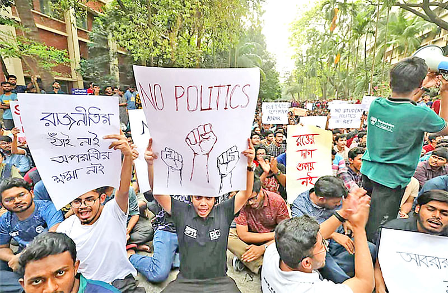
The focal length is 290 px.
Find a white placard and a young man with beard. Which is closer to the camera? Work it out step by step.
White placard: at (199, 126), depth ≈ 123.2 cm
Young man with beard: at (256, 227), depth ≈ 210.4 cm
Compare the depths: 123.2 < 210.4
Closer: white placard
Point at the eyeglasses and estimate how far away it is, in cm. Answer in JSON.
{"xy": [85, 201], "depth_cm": 149.3}
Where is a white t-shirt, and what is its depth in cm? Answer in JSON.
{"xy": [101, 244], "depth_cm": 149.4}
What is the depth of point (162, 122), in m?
1.238
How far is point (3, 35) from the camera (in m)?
1.944
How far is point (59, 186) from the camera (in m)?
1.341
